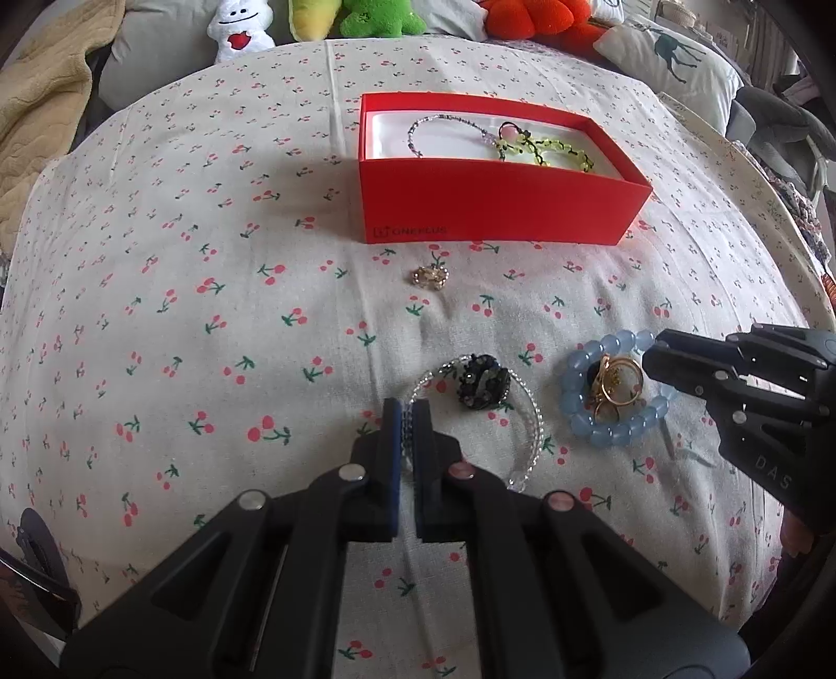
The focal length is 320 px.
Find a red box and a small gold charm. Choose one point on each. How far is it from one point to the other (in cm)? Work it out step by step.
Red box: at (413, 199), depth ≈ 15.2 cm
Small gold charm: at (433, 277), depth ≈ 16.5 cm
Gap in the image plane ≈ 4.0 cm
Depth gap = 16.5 − 15.2 = 1.3 cm
Total distance = √(gap in the image plane² + depth gap²) = √(4.0² + 1.3²) = 4.2 cm
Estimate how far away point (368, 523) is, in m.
0.065
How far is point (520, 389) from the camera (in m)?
0.136
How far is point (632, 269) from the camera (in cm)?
17.2
